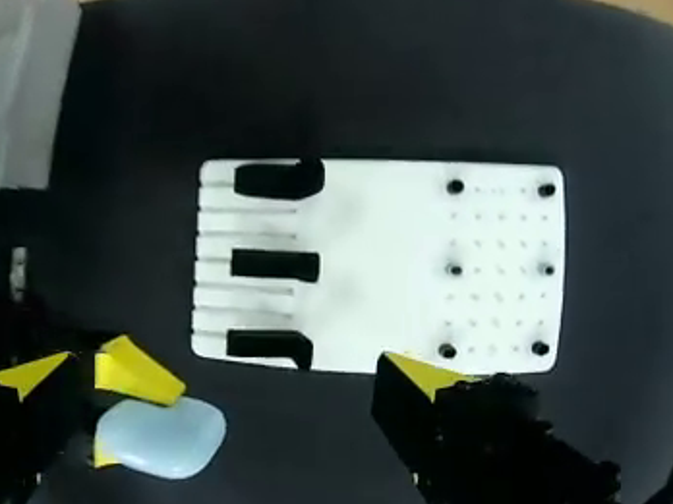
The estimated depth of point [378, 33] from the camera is 309 mm.
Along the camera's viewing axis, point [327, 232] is 305 mm out.
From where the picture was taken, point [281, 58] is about 314 mm away.
